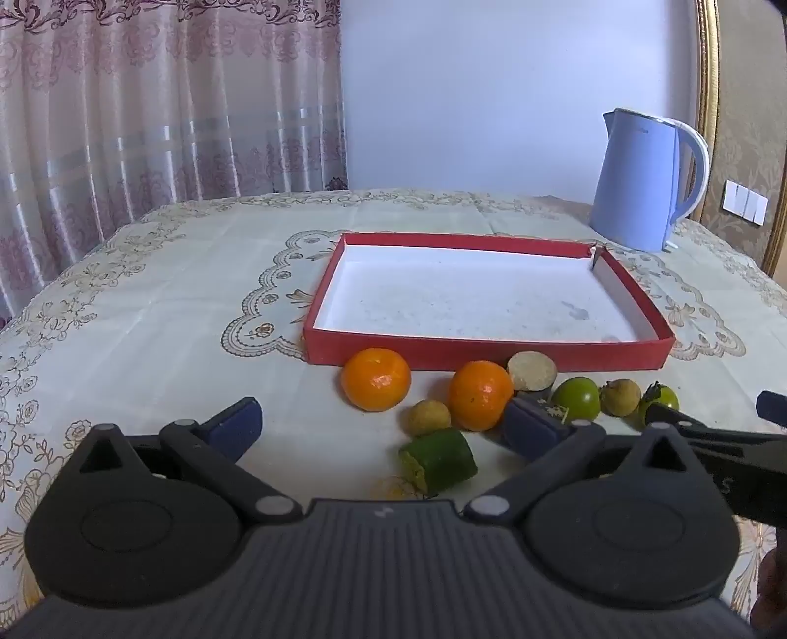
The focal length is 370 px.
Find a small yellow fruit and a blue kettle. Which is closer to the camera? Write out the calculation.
Small yellow fruit: at (430, 416), depth ≈ 21.2 cm
Blue kettle: at (638, 209), depth ≈ 47.9 cm
Depths: 21.2 < 47.9
Closer: small yellow fruit
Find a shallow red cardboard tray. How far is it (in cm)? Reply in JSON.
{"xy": [646, 351], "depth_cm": 24.5}
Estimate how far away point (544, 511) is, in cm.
5.5
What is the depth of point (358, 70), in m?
1.15
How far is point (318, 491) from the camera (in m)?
0.19
